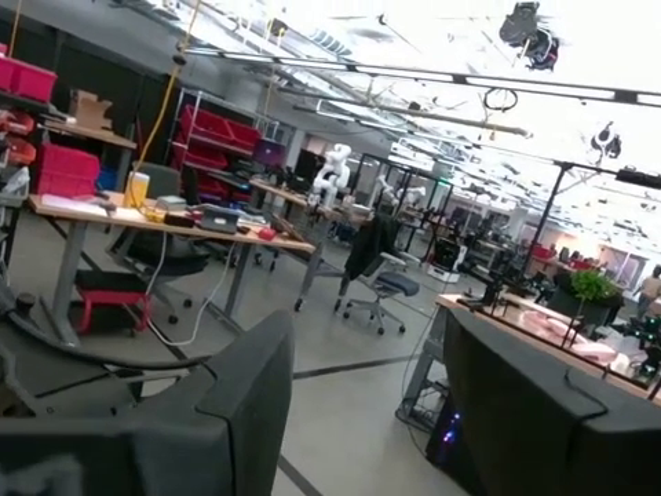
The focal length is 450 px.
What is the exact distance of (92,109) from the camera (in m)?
4.350

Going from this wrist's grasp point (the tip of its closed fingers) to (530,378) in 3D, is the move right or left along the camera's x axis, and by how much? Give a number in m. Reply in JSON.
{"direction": "right", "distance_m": 0.022}

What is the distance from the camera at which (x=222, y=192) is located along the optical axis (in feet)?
16.201

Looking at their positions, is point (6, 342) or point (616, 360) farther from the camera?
point (616, 360)

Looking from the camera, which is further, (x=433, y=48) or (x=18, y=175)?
(x=433, y=48)

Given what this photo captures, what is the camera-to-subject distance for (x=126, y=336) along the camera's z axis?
8.589ft

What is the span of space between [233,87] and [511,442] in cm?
593.0

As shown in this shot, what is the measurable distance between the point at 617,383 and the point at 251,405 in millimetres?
2497

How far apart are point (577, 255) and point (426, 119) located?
2.268 meters

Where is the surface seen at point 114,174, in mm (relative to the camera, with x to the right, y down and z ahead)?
(-2201, -751, 4502)

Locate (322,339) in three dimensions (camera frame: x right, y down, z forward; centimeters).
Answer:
(-6.5, 75.4, 367.2)

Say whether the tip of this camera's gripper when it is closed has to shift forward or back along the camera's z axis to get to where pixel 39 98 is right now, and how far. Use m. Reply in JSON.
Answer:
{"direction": "forward", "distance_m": 1.773}

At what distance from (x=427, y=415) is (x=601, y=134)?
3328mm

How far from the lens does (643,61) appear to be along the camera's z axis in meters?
3.555

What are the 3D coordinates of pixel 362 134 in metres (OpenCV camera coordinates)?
(0.389, -1.378, 5.430)

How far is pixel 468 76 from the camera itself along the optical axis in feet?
14.435

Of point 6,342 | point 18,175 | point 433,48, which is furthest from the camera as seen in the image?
point 433,48

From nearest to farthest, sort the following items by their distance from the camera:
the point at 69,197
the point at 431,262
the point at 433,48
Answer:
1. the point at 69,197
2. the point at 433,48
3. the point at 431,262

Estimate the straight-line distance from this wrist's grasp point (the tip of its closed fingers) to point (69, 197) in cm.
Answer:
247.6

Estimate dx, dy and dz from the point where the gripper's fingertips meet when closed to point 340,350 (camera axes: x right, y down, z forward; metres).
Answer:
(0.071, 0.801, 3.457)

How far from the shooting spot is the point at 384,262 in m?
4.334

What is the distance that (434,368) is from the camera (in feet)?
9.589

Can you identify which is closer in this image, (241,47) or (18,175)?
(18,175)

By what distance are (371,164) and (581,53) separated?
2264 millimetres

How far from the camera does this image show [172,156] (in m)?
4.881

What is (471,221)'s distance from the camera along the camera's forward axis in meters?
5.045

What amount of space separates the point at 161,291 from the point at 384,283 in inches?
81.88
